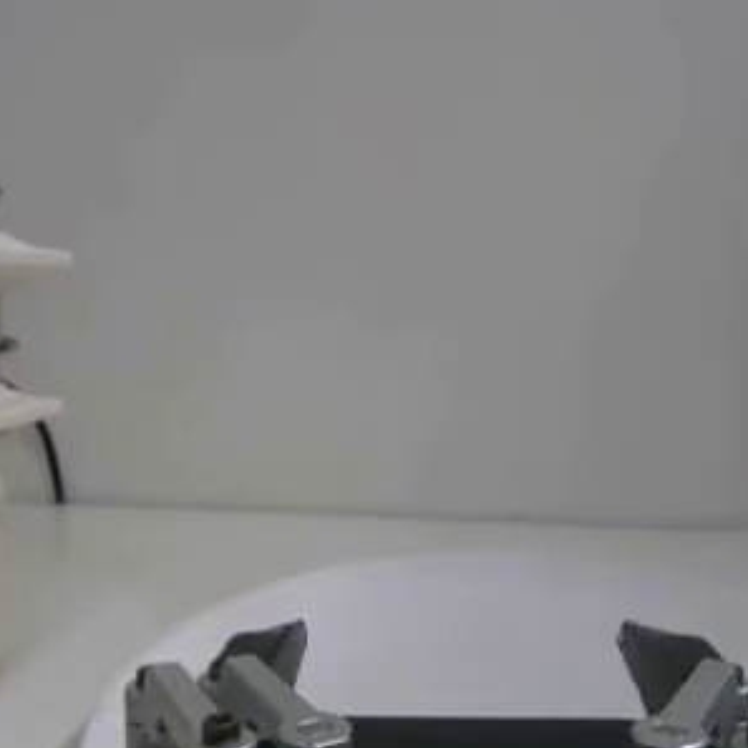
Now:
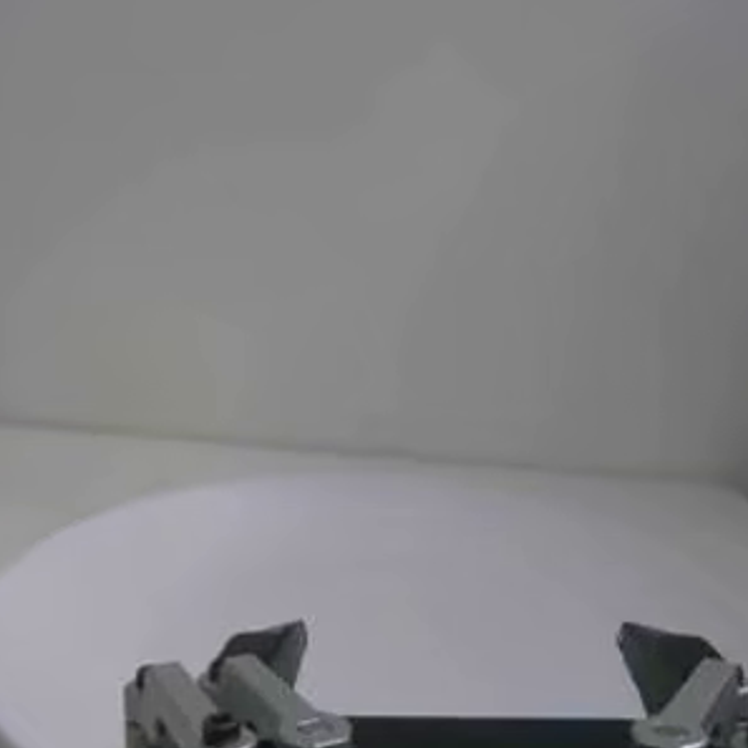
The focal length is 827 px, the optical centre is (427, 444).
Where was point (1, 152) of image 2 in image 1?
[114, 244]
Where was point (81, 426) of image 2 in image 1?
[198, 507]
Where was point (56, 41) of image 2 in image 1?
[162, 133]
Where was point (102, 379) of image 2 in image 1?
[216, 458]
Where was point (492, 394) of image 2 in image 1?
[616, 453]
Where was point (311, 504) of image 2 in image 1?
[431, 587]
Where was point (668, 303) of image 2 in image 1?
out of view
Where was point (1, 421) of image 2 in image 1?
[122, 505]
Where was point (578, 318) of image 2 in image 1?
[705, 368]
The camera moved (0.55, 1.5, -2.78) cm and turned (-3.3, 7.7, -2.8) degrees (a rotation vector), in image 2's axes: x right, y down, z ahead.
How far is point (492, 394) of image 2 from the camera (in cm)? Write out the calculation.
Same point in image 1: (616, 453)
Lens distortion: small
With the camera's turn undone = (616, 453) rotated by (3.3, -7.7, 2.8) degrees = (502, 412)
Parallax in y = 412 − 394 = 18 px
Pixels from centre = 412 − 444 = -32 px
Depth = (focal length × move down − pixels from centre × move ahead) ÷ parallax = (827 × 1.5 − (-32) × (-2.78)) ÷ 18 = (1240.5 − 88.96) ÷ 18 = 1151.54 ÷ 18 = 64.0 cm
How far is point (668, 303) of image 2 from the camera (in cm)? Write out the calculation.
Same point in image 1: out of view, so can't triangulate
Estimated depth ≈ 62.3 cm
